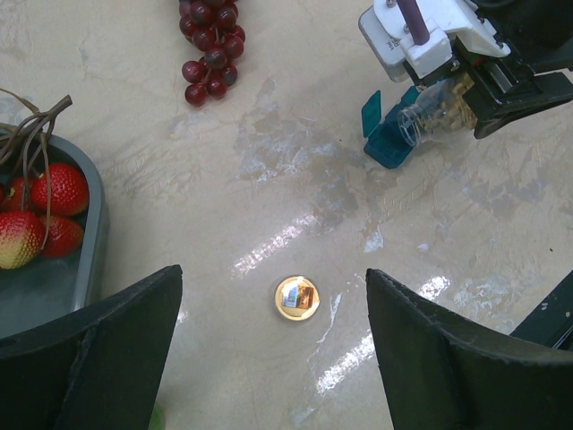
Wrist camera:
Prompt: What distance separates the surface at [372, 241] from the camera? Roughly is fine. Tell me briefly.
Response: The distance between the lens and the surface at [372, 241] is 325 millimetres.

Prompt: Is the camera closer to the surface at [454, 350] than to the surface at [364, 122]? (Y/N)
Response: Y

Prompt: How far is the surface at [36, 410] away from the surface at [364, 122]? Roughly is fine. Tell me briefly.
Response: Between the surface at [36, 410] and the surface at [364, 122], the distance is 295 millimetres.

